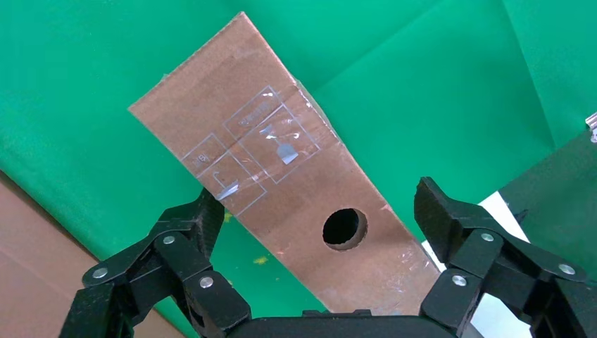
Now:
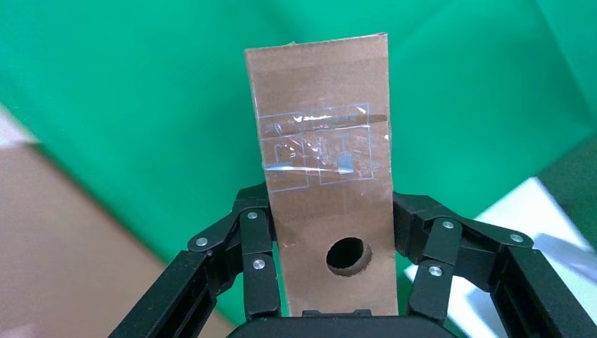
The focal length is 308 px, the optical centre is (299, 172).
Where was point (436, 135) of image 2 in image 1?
[405, 139]
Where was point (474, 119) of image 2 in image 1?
[445, 124]
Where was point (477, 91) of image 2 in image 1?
[451, 95]
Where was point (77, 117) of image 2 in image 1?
out of view
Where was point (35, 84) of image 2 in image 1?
out of view
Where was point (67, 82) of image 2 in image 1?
out of view
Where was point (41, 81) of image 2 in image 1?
out of view
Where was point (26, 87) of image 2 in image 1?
out of view
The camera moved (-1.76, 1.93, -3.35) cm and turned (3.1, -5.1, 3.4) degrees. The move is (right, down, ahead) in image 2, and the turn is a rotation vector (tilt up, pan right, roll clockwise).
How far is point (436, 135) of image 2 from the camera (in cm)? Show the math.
In image 1: (405, 139)
Lens distortion: small
Without the rotation = (405, 139) rotated by (-3.1, 5.1, -3.4) degrees = (434, 148)
Disparity in y = 148 - 135 = 13 px
Pixels from centre = 148 - 172 = -24 px
Depth = (focal length * move down - pixels from centre * move ahead) / disparity = (308 * 1.93 - (-24) * (-3.35)) / 13 = (594.44 - 80.4) / 13 = 514.04 / 13 = 39.5 cm
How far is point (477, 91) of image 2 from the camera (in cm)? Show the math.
In image 1: (451, 95)
Lens distortion: small
Without the rotation = (451, 95) rotated by (-3.1, 5.1, -3.4) degrees = (480, 99)
Disparity in y = 99 - 91 = 8 px, too small to triangulate
Depth by eye: about 39.0 cm
